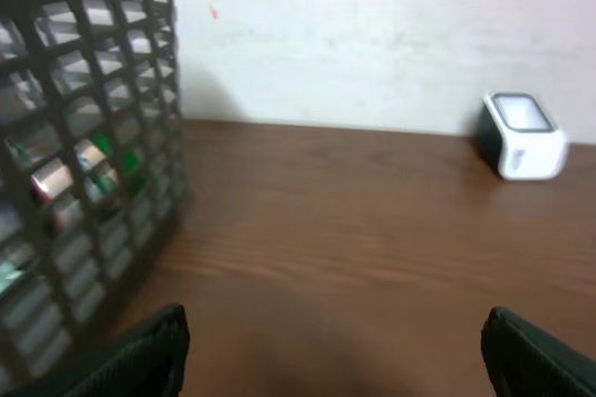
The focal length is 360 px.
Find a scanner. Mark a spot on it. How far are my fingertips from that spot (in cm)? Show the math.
Where the fingertips would meet: pixel (327, 326), depth ≈ 9.5 cm
Scanner: pixel (520, 135), depth ≈ 46.5 cm
Forward = object depth − fingertip depth = 46.5 − 9.5 = 37.0 cm
Right of the fingertips ≈ 24.9 cm
Down from the fingertips ≈ -11.8 cm
Straight-line distance = √(forward² + right² + down²) = √(37.0² + 24.9² + (-11.8)²) = 46.1 cm
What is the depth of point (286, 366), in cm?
26.0
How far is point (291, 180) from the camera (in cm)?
46.9
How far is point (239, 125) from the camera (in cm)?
60.7
